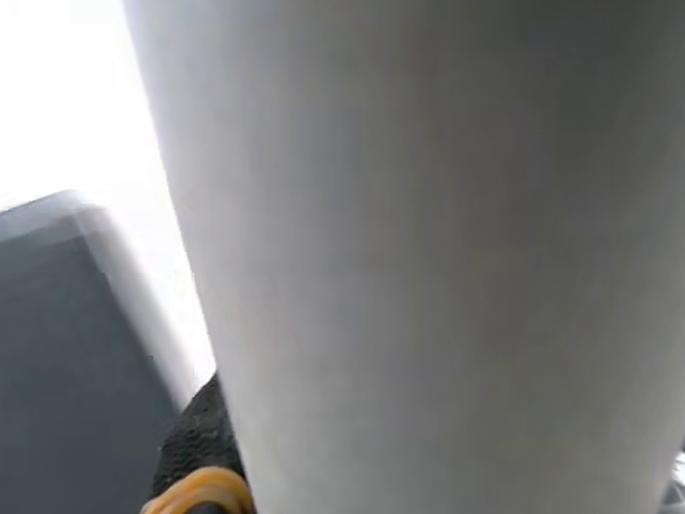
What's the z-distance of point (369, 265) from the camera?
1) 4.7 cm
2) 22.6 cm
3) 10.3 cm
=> 1
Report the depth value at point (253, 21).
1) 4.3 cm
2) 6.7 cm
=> 1
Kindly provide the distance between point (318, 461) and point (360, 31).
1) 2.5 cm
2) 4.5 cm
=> 2
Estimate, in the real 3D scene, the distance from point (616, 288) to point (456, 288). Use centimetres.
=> 1.5 cm.
